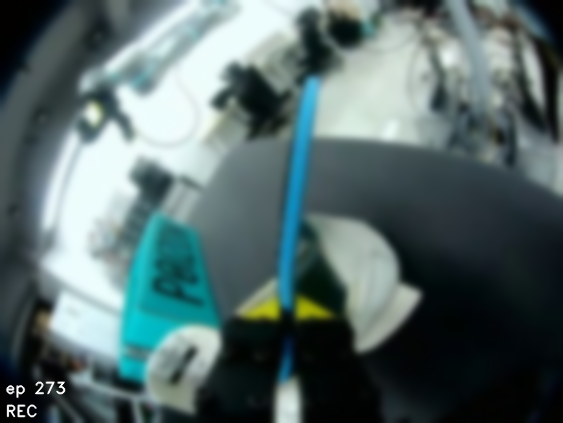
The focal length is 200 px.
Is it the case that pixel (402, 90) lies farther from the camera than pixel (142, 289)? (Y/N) Y
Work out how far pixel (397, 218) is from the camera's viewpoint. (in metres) 0.19 meters
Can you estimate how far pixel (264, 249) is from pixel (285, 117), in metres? 2.47 meters
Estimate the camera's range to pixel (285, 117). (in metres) 2.43 meters
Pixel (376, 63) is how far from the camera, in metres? 1.86 meters
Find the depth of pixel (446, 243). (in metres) 0.14 meters
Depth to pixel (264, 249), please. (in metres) 0.33 meters
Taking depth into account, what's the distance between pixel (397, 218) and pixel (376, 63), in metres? 2.77 meters
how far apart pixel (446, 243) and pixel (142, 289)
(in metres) 0.41 meters
